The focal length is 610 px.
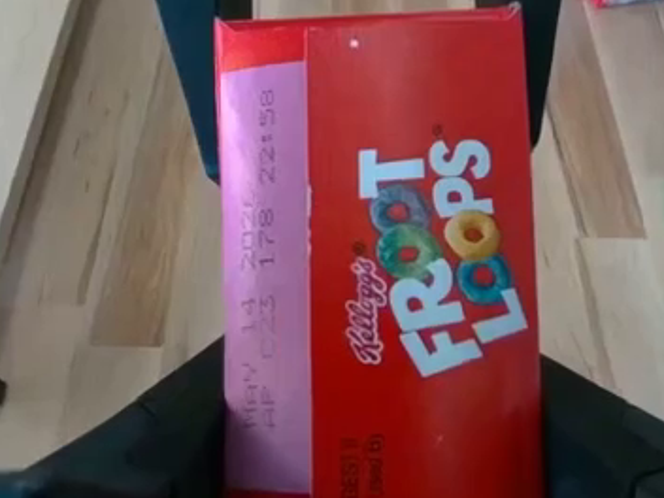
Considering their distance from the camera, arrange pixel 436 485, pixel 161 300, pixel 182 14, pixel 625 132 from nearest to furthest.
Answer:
pixel 436 485
pixel 182 14
pixel 161 300
pixel 625 132

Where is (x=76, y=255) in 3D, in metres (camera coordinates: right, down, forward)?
(-0.140, 0.004, 0.328)

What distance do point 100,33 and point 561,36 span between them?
1.036ft

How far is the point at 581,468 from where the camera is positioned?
6.9 centimetres

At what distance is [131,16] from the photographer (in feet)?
1.38

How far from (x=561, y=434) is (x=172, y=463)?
4.5 cm

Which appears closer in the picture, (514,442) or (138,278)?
(514,442)

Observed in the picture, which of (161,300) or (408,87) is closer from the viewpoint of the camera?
(408,87)

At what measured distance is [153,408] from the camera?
7.0 centimetres

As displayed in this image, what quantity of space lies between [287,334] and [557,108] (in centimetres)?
36.5

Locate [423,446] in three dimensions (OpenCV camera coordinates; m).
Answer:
(0.011, 0.024, 0.074)

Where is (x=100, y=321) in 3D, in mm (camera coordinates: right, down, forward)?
(-119, 37, 311)

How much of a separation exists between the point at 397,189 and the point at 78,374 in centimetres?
26.6

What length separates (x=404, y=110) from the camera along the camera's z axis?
7.8 centimetres

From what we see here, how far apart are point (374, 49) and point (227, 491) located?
5.9 cm

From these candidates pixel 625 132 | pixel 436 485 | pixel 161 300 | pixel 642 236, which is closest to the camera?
pixel 436 485

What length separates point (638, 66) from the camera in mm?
415

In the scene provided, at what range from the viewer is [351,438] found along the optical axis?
74 millimetres

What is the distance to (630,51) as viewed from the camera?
42.2 cm

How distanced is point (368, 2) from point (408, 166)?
1.294ft

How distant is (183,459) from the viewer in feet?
0.20

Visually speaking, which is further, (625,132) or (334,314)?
(625,132)

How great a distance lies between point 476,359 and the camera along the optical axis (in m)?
0.08
